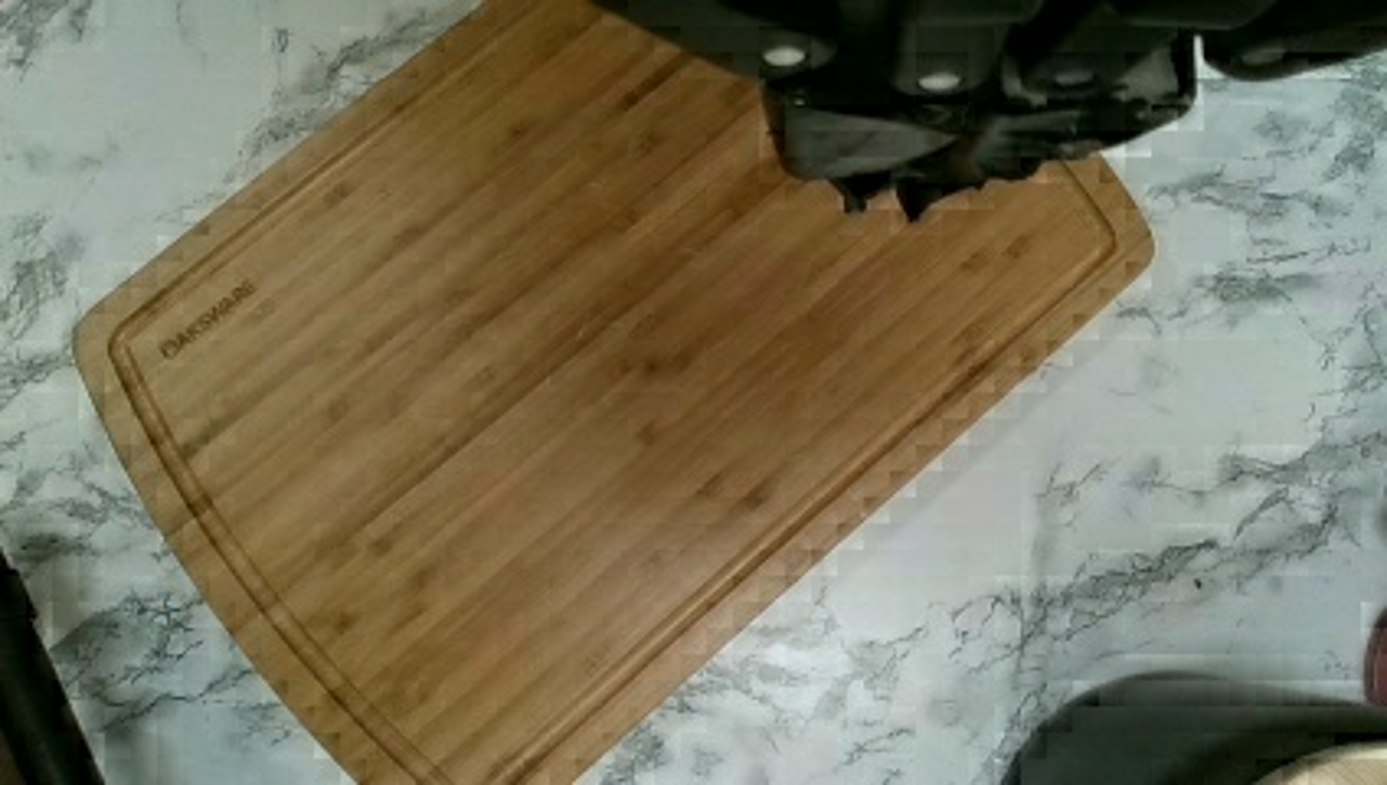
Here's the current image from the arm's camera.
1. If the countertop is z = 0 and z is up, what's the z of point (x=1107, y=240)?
It's 0.6 inches up.
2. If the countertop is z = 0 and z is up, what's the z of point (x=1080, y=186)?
Its height is 0.6 inches.
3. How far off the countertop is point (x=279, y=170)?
It's 0.0 inches up.
